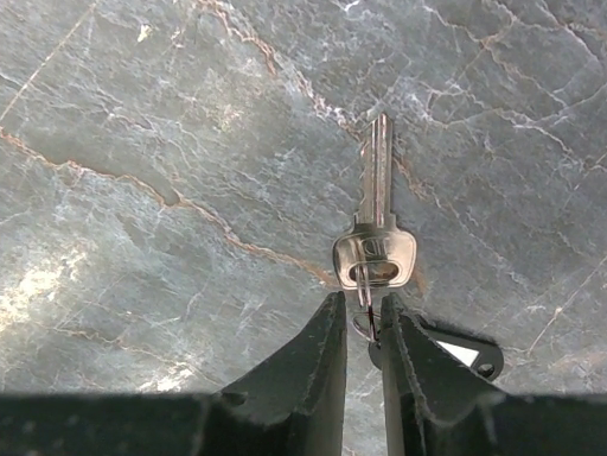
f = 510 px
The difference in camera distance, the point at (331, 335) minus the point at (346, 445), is -8.8 cm.
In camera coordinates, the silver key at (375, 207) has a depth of 14.3 cm.
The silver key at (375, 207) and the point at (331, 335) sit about 4.8 cm from each other.
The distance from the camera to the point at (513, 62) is 12.1 cm.
